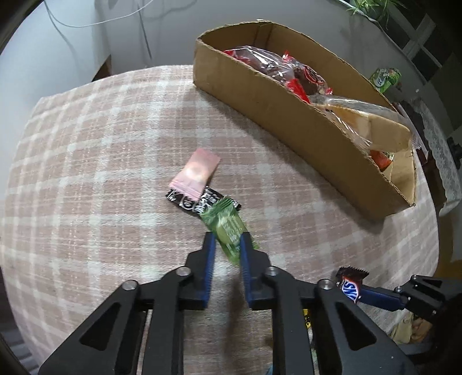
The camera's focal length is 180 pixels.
Q1. Range to the cardboard box in cm? No need to be exact.
A1. 12cm.

Q2. For a two-finger grasp, how wide is the pink packet in cm? No need to be exact.
A2. 2cm.

Q3. What's the depth to the pink packet in cm? No need to be exact.
A3. 13cm.

